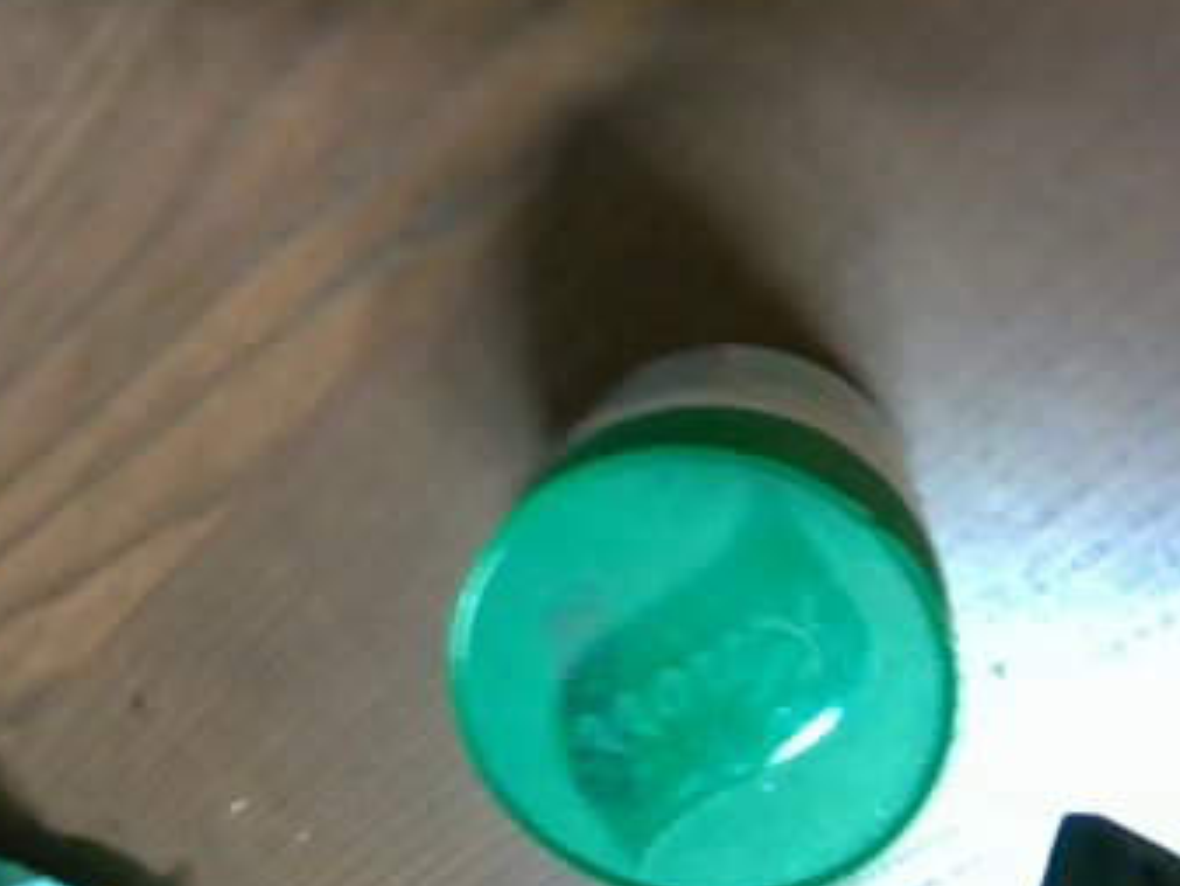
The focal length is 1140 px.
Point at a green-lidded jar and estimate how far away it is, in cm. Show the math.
Position in the image: (702, 642)
Edges: (460, 715), (933, 562)
Apparent size = sqrt((933 - 460)^2 + (715 - 562)^2) = 497 px
Real size ≈ 6.4 cm
Distance from the camera = focal length * real size / apparent size = 1140 * 6.4 / 497 = 14.7 cm
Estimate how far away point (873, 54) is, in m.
0.193
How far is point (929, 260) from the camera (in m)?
0.199
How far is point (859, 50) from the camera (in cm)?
19.3
